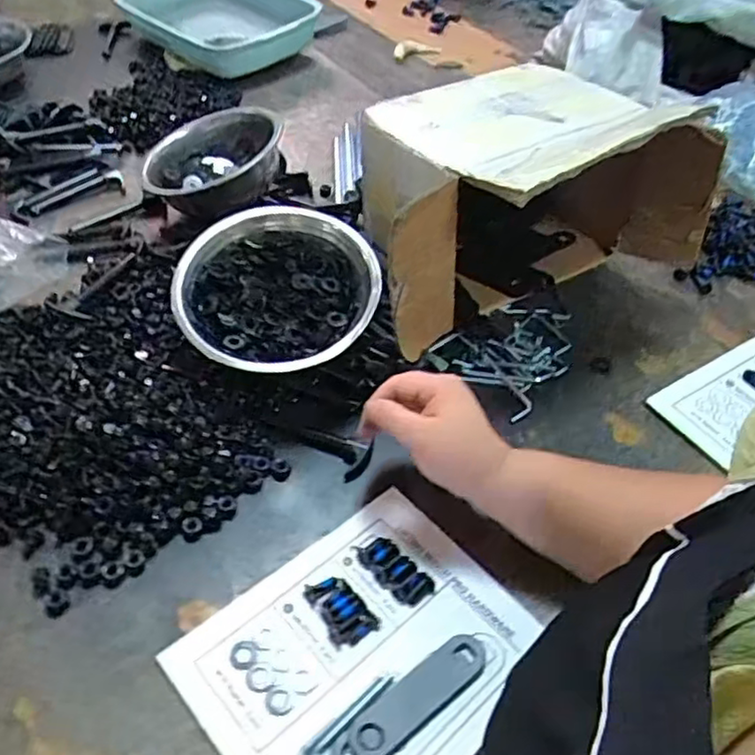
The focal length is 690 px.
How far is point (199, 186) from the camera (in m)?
0.83
